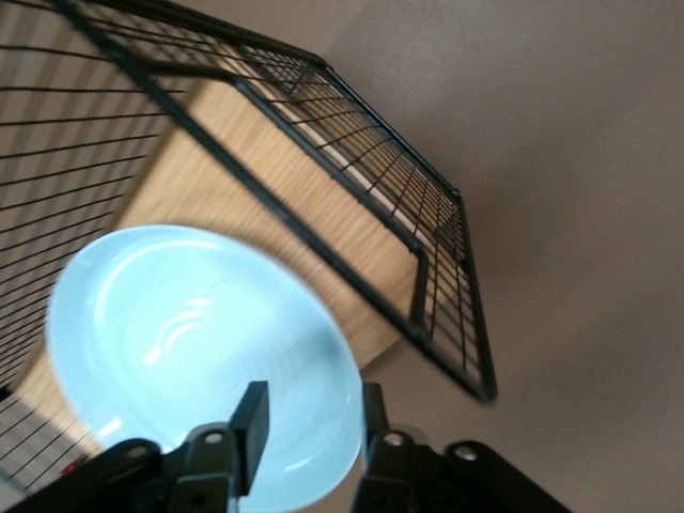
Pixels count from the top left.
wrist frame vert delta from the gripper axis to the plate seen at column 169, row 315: Up 2.7 cm.
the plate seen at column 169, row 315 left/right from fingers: Left 7.4 cm.
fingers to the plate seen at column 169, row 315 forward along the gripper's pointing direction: 4.1 cm.
